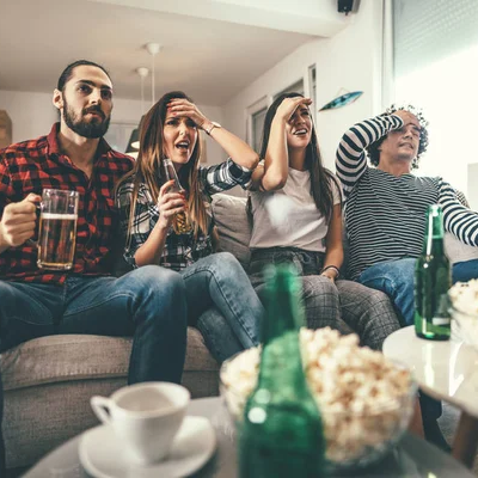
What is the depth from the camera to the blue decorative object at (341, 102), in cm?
412.1
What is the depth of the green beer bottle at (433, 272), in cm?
88.4
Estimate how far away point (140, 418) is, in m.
0.493
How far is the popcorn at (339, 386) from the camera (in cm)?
49.4
